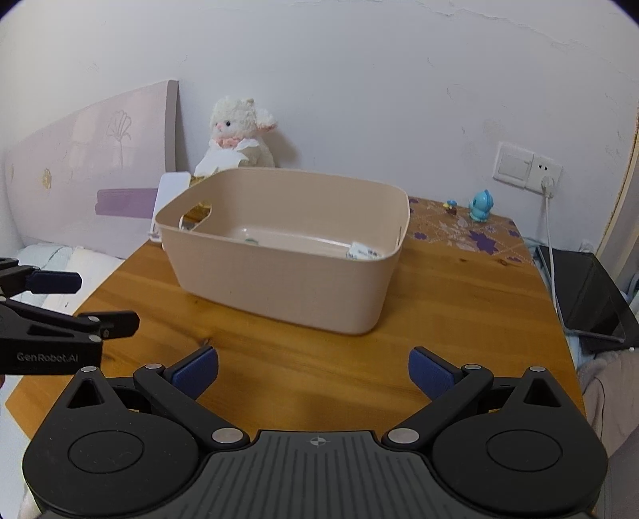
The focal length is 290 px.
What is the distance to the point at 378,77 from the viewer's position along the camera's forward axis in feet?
1.662

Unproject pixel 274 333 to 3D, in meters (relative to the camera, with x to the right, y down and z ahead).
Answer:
(-0.052, 0.061, 0.347)

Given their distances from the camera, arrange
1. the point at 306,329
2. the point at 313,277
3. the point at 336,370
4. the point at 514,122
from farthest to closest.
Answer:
the point at 514,122 > the point at 306,329 > the point at 336,370 > the point at 313,277

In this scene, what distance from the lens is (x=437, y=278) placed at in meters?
0.426

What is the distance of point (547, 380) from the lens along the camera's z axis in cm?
7.0

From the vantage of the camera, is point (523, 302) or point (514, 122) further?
point (514, 122)

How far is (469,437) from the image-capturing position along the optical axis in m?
0.053

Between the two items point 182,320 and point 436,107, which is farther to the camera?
point 436,107

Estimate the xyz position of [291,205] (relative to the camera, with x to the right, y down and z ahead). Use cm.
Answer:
(-4.2, -12.1, 46.6)

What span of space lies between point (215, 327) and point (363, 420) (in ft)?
0.678

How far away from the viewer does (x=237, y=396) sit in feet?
0.919

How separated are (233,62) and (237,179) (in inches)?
14.43

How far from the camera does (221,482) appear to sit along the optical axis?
42 millimetres

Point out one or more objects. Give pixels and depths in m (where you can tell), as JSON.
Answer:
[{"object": "small packets", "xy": [366, 252]}, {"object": "beige plastic bin", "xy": [279, 255], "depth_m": 0.272}]

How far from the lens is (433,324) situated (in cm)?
35.7

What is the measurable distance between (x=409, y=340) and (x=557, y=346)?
0.234 m

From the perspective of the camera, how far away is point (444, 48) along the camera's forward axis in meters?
0.423

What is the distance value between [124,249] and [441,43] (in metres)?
1.075
